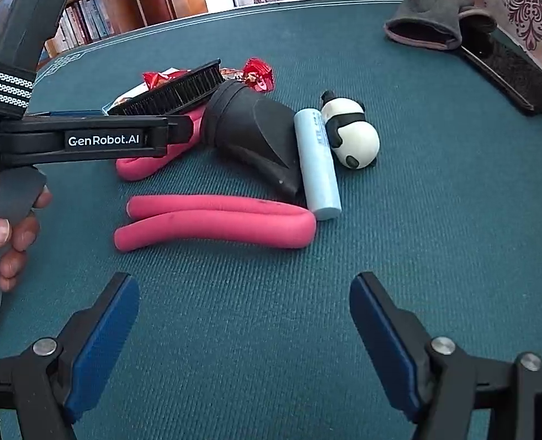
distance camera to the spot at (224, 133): 20 cm
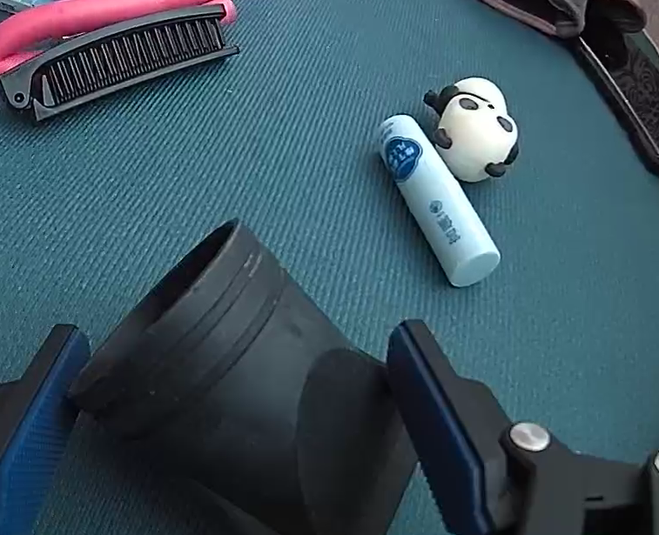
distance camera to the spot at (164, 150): 18 cm
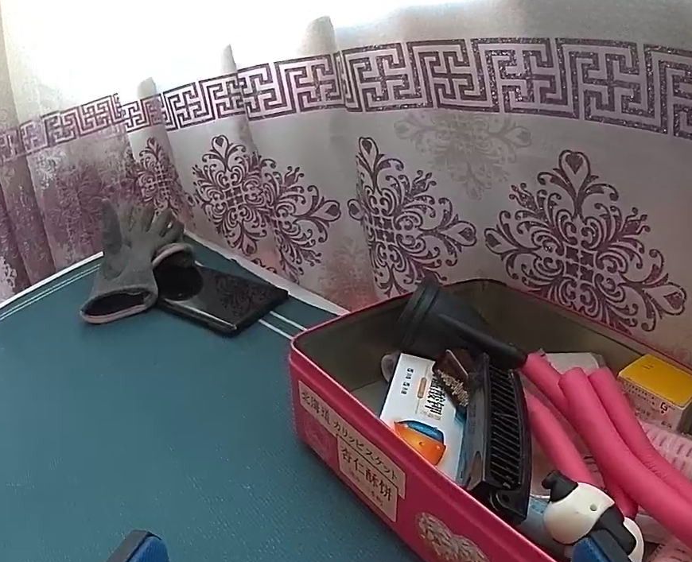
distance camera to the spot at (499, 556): 15 cm
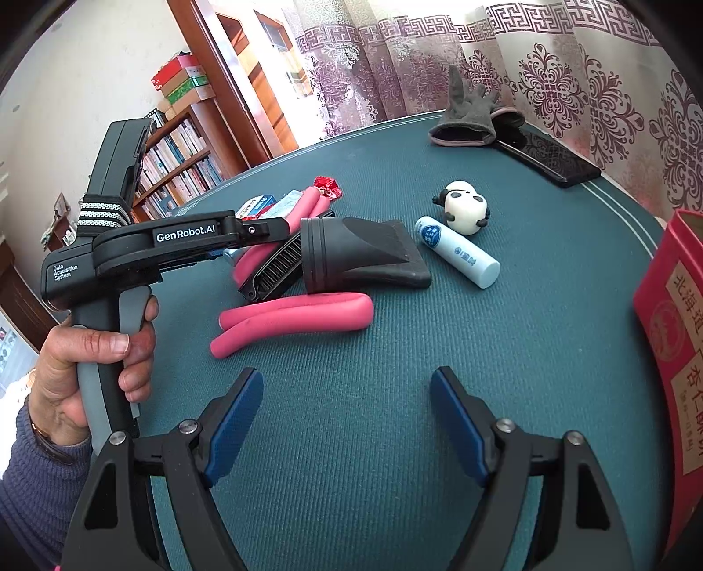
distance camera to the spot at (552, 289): 12 cm
